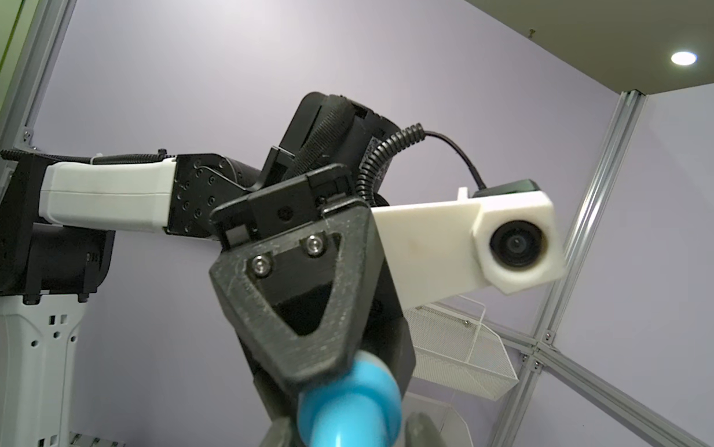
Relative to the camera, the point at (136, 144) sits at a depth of 621 mm.
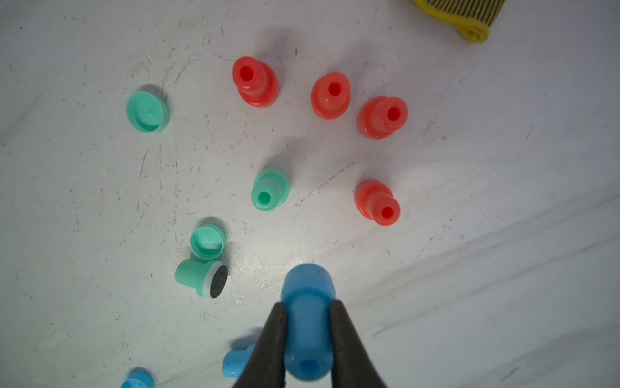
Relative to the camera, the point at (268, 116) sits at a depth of 161 mm.
